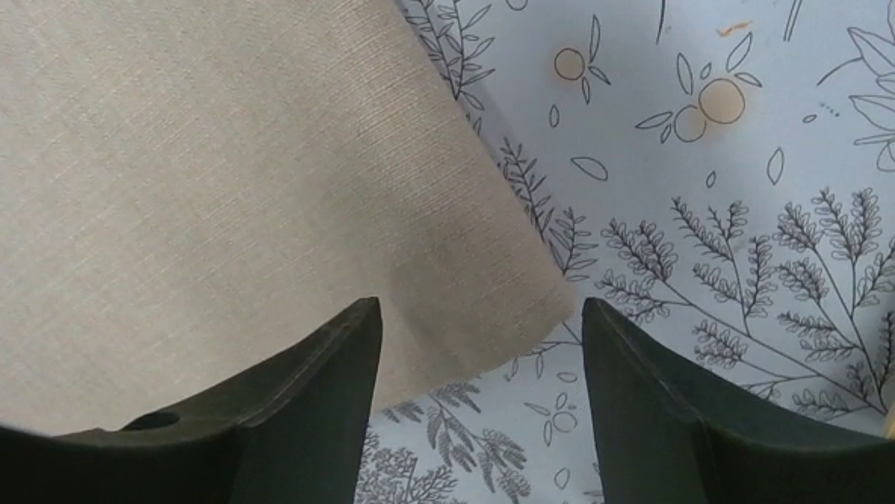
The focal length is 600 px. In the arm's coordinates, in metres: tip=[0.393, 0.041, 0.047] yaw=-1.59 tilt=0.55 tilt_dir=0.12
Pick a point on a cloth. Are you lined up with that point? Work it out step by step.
Cloth: at (239, 152)
Going straight down, the gripper lands at: (488, 263)
Gap right in the picture ≈ -0.076 m
Gap up in the picture ≈ 0.031 m
Picture right, in the arm's axes = (cos(yaw), sin(yaw)) = (cos(-1.59), sin(-1.59)) = (-0.019, -1.000)
Picture up, in the arm's axes = (-sin(yaw), cos(yaw)) = (1.000, -0.019)
Move = gap right × picture right + gap up × picture up = -0.076 × (-0.019, -1.000) + 0.031 × (1.000, -0.019) = (0.032, 0.075) m
Goal = tip + move = (0.393, 0.041) + (0.032, 0.075) = (0.425, 0.116) m
Distance to move = √(0.032² + 0.075²) = 0.082 m
Lined up (within 0.02 m)? 0.082 ≥ 0.02, so no
